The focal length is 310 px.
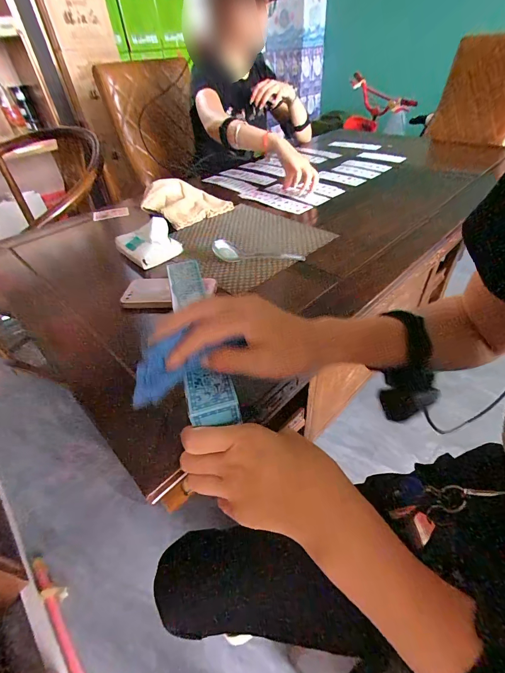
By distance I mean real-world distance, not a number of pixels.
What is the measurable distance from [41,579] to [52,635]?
0.134 meters

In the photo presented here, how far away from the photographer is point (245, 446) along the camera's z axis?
0.239m

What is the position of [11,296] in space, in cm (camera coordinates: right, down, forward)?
(-83.7, -13.9, 109.3)

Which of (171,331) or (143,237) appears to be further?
(143,237)

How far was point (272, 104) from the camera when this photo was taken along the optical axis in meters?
1.032

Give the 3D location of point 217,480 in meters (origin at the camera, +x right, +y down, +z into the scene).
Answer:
(-0.028, 0.115, 0.251)

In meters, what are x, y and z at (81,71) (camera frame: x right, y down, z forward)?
(-0.724, -1.125, 1.336)

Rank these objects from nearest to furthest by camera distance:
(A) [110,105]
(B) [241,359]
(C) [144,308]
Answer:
1. (B) [241,359]
2. (C) [144,308]
3. (A) [110,105]

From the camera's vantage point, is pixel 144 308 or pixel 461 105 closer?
pixel 144 308

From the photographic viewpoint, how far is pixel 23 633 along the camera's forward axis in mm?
703

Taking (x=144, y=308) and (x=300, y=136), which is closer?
(x=144, y=308)

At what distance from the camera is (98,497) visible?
1013mm

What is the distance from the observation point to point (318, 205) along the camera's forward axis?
2.508ft

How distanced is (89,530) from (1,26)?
1.866m

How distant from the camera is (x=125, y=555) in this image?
87.8cm

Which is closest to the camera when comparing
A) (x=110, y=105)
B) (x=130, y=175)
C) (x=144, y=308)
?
(x=144, y=308)

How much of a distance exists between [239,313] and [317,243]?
421 mm

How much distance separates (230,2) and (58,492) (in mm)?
1599

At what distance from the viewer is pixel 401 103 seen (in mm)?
1915

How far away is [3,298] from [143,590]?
40.47 inches

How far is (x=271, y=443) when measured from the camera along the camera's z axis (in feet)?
0.780

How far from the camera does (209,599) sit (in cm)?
43.7

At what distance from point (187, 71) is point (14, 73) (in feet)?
3.275
